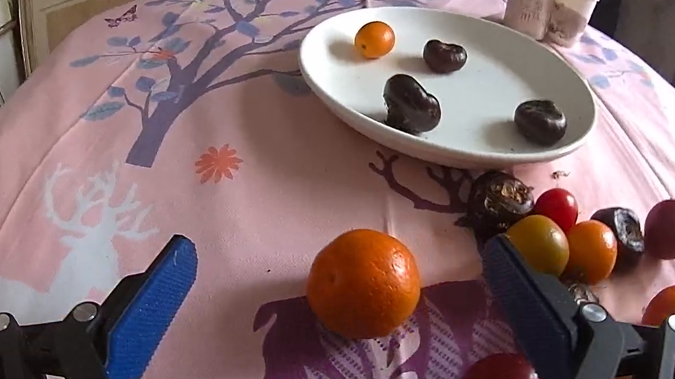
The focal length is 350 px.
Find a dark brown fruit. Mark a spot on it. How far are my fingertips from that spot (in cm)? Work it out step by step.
Where the fingertips would meet: pixel (337, 233), depth ≈ 13.1 cm
Dark brown fruit: pixel (414, 112), depth ≈ 21.2 cm
Forward = object depth - fingertip depth = 21.2 - 13.1 = 8.1 cm
Right of the fingertips ≈ 4.7 cm
Down from the fingertips ≈ -5.2 cm
Straight-line distance = sqrt(forward^2 + right^2 + down^2) = sqrt(8.1^2 + 4.7^2 + (-5.2)^2) = 10.7 cm
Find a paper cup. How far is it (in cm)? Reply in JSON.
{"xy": [572, 2], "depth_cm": 36.7}
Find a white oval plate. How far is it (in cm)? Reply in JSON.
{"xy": [508, 69], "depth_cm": 32.6}
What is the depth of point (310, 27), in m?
0.40
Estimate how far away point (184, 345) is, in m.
0.13
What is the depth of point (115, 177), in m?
0.20
